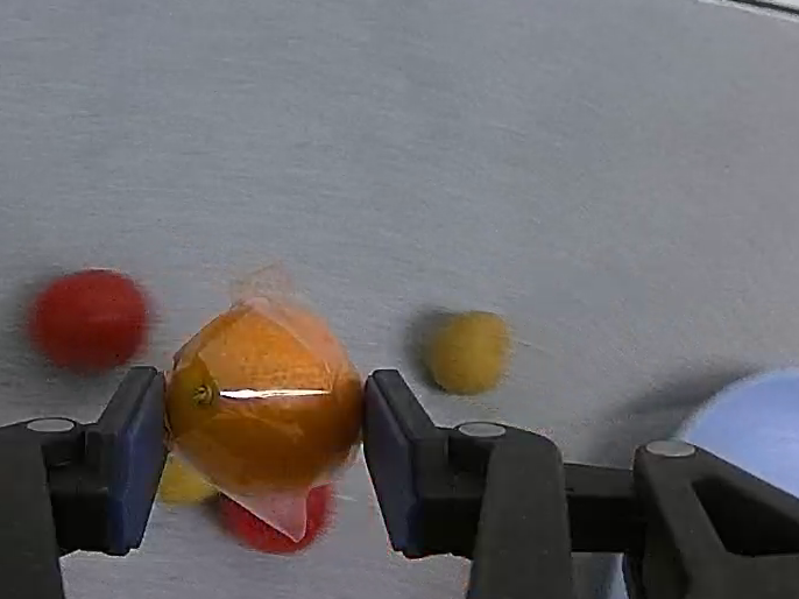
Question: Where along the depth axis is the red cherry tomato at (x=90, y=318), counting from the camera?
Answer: The z-distance from the camera to the red cherry tomato at (x=90, y=318) is 23.2 centimetres.

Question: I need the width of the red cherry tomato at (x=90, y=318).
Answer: The red cherry tomato at (x=90, y=318) has a width of 3.3 centimetres.

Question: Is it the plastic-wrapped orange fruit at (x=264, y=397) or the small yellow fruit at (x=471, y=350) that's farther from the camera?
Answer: When the plastic-wrapped orange fruit at (x=264, y=397) and the small yellow fruit at (x=471, y=350) are compared by camera distance, the farther is the small yellow fruit.

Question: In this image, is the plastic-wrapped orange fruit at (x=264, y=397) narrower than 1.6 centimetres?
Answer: no

